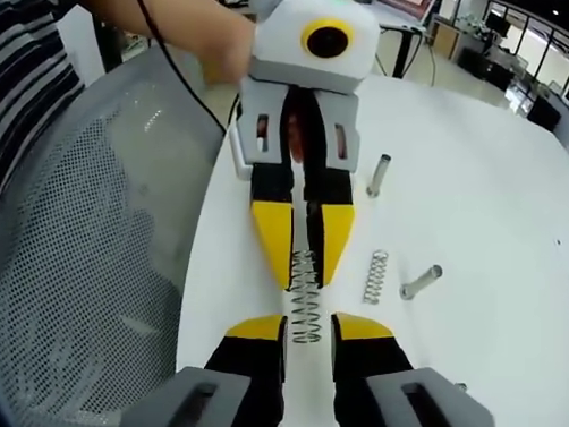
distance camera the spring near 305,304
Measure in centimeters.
12.3 centimeters
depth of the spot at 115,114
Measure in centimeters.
19.2 centimeters
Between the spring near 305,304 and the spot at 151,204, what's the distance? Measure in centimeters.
20.1 centimeters
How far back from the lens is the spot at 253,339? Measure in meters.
0.085 meters
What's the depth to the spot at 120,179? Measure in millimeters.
203 millimeters
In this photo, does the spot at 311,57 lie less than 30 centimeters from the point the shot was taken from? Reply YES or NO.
YES
